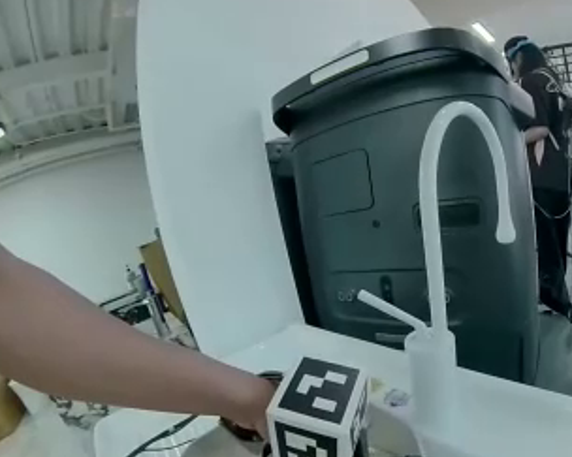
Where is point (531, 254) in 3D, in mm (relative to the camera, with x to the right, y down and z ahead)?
(478, 22, 430)

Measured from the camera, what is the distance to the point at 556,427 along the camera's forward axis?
14.7cm

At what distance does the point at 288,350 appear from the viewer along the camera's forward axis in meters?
0.544

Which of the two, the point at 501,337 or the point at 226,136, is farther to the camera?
the point at 226,136

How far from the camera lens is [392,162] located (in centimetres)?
52.0

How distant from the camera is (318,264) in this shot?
2.309ft

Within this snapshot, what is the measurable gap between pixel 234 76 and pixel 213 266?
415 mm

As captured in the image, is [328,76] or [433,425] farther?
[328,76]

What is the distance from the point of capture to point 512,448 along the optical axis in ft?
0.521

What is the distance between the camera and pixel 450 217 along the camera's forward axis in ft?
1.480

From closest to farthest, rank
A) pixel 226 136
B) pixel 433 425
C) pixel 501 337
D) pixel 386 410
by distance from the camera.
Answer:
pixel 433 425
pixel 386 410
pixel 501 337
pixel 226 136

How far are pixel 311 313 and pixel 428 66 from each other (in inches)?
25.49

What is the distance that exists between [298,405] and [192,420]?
0.331m

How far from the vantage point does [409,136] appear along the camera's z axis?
0.493 m

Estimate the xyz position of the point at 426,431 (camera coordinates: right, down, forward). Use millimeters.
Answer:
(141, 222, 232)

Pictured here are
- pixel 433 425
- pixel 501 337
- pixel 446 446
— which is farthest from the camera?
pixel 501 337

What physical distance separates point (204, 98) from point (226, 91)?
0.171 ft

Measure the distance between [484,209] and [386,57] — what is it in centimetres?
30.1

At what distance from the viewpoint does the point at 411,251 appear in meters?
0.508

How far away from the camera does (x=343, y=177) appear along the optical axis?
60.9cm

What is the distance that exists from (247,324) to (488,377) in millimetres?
515

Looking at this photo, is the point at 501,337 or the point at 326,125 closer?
the point at 501,337

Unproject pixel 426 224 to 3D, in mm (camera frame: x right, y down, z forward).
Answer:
(118, -8, 230)
